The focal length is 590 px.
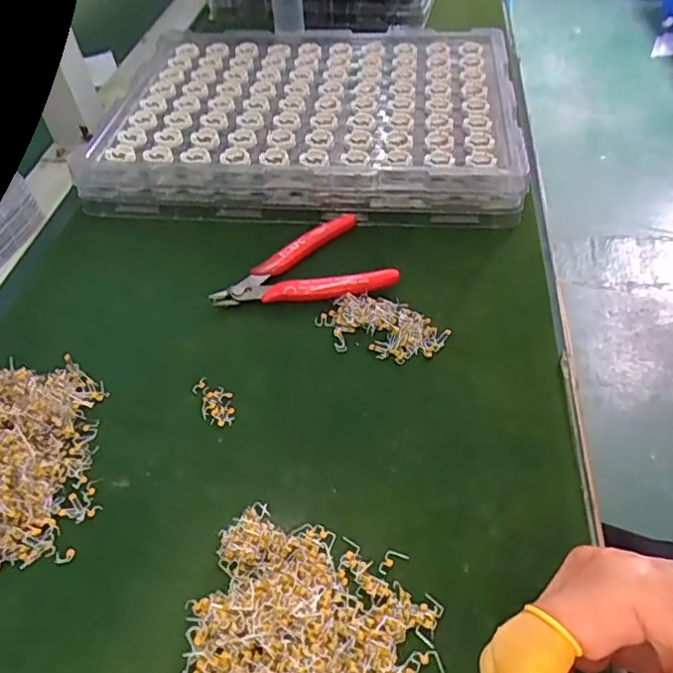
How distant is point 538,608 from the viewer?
0.192 meters

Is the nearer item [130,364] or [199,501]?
[199,501]

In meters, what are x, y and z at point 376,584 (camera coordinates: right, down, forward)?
(0.019, 0.115, 0.273)

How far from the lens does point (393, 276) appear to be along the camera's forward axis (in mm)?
396

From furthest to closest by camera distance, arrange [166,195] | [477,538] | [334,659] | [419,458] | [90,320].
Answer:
[166,195] > [90,320] > [419,458] > [477,538] > [334,659]

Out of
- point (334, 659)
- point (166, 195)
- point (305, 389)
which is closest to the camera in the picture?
point (334, 659)

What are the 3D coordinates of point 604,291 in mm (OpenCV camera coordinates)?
(626, -106, 1378)

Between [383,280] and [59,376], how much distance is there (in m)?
0.211

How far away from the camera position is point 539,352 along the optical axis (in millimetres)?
362

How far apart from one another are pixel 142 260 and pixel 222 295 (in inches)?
3.33

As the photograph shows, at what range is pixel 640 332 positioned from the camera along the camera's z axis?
128.5 cm

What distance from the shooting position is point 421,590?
10.74 inches

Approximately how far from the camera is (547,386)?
1.121ft

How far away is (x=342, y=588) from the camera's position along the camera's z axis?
10.79 inches

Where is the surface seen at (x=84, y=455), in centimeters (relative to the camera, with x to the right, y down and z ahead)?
(-14.0, 6.6, 32.7)

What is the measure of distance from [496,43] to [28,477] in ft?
1.790

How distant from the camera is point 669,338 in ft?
4.150

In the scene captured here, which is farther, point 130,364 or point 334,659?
point 130,364

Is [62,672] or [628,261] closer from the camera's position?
[62,672]

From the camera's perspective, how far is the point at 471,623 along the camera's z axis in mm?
263

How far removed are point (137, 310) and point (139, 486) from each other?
0.140 metres

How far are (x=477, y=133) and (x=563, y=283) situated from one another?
102.4cm

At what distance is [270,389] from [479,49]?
41.8 centimetres
